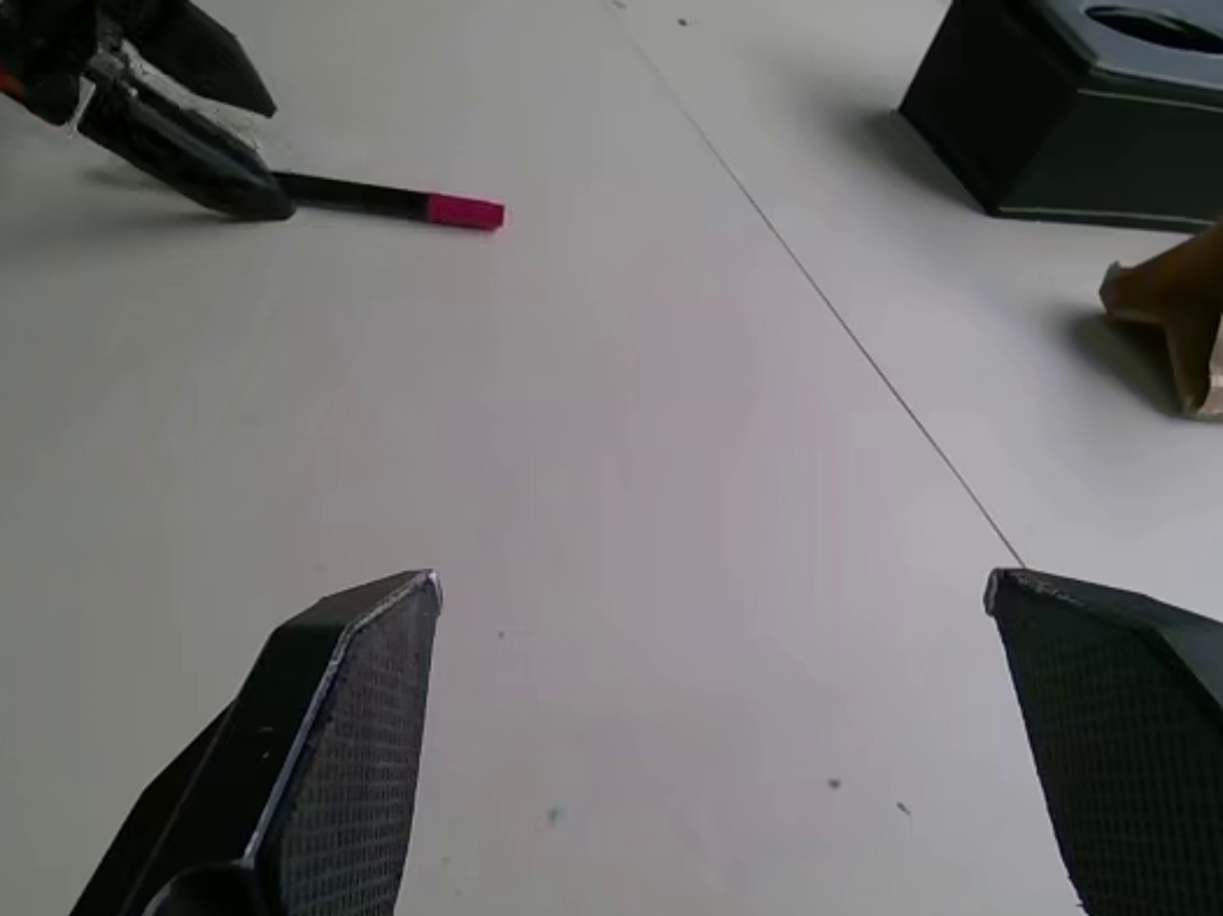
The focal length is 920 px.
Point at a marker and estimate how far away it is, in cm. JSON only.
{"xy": [306, 187], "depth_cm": 35.4}
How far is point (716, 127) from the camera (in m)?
0.48
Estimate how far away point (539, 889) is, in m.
0.21
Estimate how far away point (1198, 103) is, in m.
0.45
